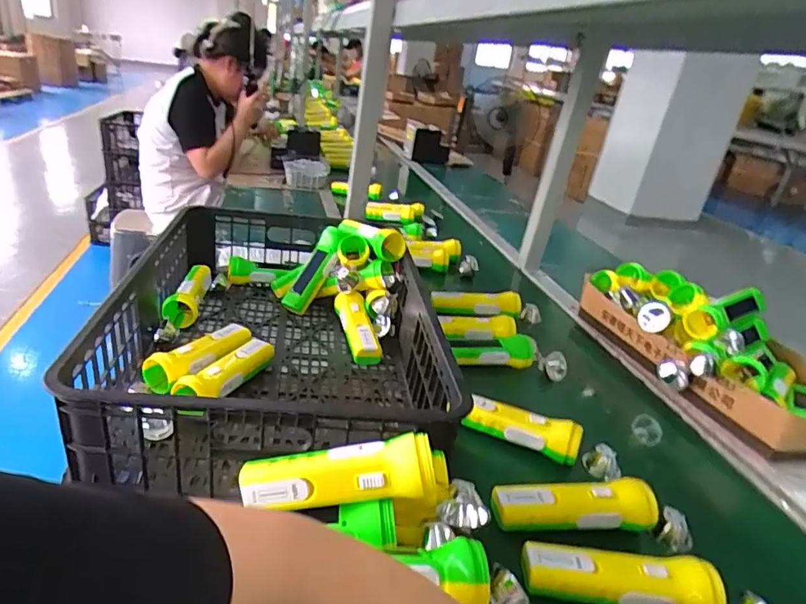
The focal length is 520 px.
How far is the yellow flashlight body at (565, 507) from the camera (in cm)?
54.5
